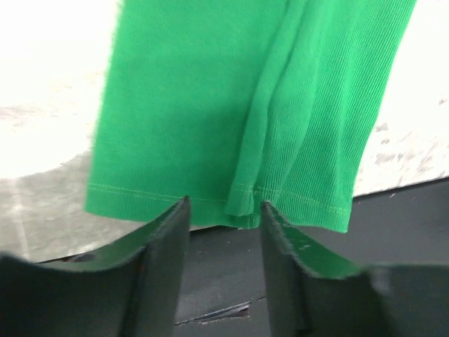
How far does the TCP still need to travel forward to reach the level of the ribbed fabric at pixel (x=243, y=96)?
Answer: 66 mm
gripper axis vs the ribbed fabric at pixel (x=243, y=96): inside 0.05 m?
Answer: yep
